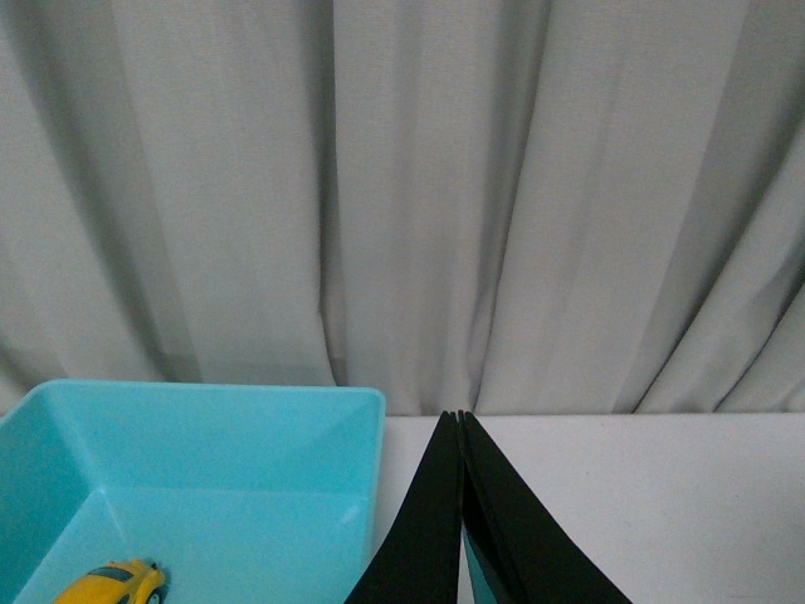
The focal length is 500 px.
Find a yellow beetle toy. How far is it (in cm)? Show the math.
Position in the image: (115, 585)
Endpoints: (73, 581), (165, 581)
Size in pixels = 165 - 73 = 92 px
True size: about 5.5 cm
Distance = focal length * true size / size in pixels = 500 * 5.5 / 92 = 29.9 cm
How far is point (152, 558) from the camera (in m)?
0.350
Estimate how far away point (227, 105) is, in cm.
29.6
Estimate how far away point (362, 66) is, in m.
0.284
